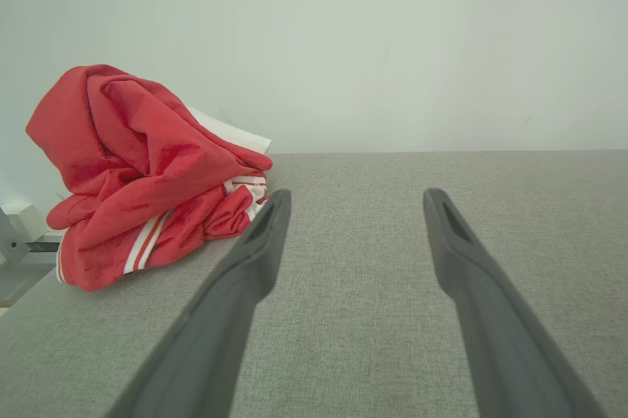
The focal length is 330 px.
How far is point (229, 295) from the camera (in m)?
0.071
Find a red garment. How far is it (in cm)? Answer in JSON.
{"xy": [165, 183], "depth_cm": 25.2}
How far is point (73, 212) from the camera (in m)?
0.263
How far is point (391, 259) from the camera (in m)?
0.270
